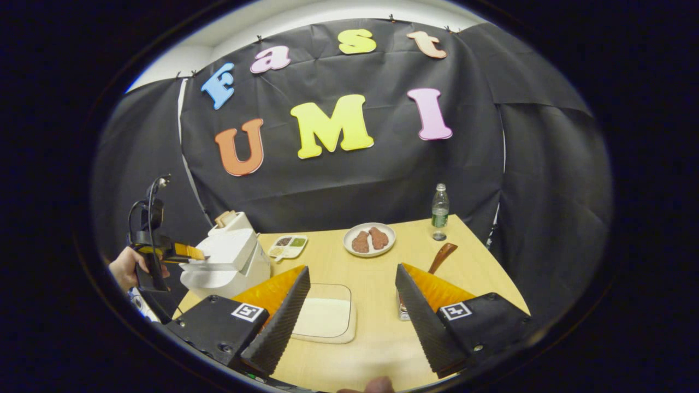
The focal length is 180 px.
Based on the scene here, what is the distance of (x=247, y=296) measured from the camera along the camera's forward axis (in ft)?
0.261

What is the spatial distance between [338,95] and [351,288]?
915 mm

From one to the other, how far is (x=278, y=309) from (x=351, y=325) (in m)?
0.370

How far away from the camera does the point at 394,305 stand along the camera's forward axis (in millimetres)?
371

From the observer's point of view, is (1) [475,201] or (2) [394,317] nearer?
(2) [394,317]

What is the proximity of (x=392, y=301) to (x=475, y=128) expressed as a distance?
979 millimetres

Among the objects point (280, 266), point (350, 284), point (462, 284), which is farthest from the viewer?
point (280, 266)

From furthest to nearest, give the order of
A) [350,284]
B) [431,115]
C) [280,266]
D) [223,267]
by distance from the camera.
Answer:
[431,115], [280,266], [350,284], [223,267]

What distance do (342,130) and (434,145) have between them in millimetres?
461

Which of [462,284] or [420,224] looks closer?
[462,284]

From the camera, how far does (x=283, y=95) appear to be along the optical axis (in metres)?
0.695

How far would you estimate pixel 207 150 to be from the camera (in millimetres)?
733

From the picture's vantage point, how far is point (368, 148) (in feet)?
2.585

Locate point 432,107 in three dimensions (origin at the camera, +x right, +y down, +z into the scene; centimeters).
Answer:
(40.5, -52.0, 68.5)

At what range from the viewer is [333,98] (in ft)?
2.357

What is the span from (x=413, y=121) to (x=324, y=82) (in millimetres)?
498

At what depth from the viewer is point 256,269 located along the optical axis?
0.426 m

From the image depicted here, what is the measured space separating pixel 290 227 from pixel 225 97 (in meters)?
0.971

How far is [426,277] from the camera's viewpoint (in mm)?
111

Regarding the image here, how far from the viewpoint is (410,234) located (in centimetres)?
66.8

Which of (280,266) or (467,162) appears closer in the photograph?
(280,266)

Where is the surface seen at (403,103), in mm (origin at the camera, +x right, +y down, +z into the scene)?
(256, -529, 702)

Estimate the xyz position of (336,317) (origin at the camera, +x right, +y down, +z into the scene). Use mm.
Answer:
(-38, 339, 347)
